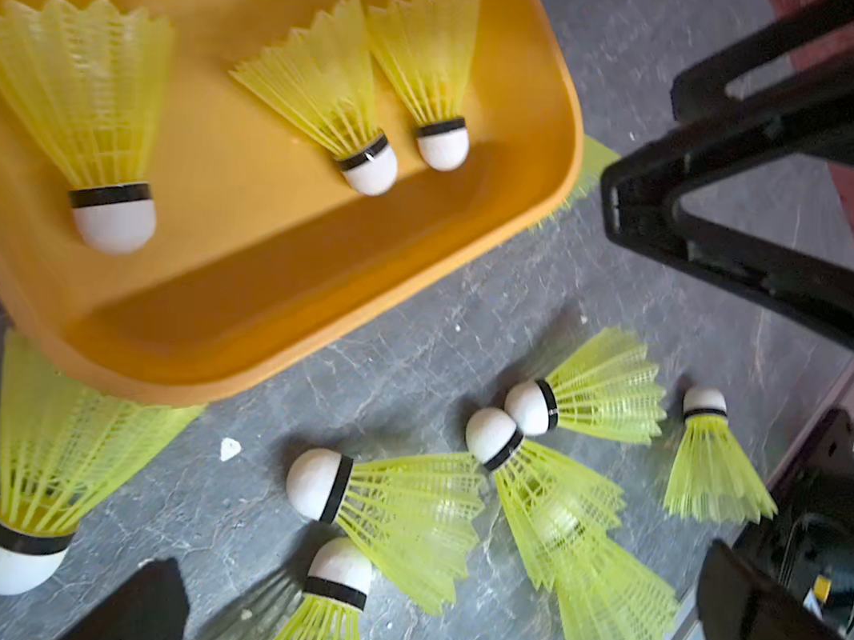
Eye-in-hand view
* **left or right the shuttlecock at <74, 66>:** left
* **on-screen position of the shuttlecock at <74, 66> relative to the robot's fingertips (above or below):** above
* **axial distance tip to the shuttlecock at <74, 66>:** 4.8 in
